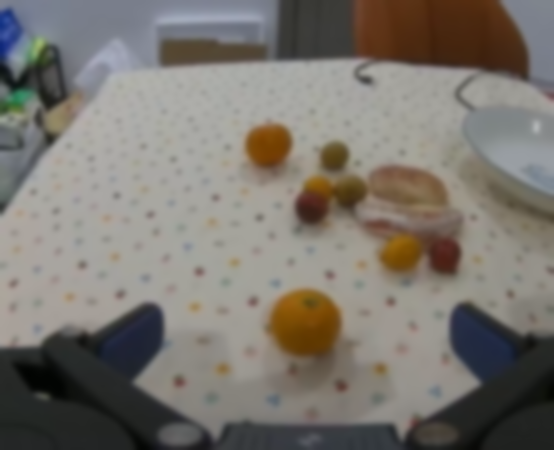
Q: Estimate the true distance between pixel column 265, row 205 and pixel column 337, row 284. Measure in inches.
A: about 4.0 inches
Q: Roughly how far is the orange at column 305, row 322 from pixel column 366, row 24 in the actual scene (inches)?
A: about 24.5 inches
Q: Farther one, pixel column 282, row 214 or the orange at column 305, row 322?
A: pixel column 282, row 214
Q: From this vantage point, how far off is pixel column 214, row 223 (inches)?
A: about 13.4 inches
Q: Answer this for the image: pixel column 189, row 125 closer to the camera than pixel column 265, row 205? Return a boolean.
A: false
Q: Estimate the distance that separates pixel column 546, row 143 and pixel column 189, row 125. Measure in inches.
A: about 16.5 inches
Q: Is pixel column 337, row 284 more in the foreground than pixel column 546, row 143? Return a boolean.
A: true
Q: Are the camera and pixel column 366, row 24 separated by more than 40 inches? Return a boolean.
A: false
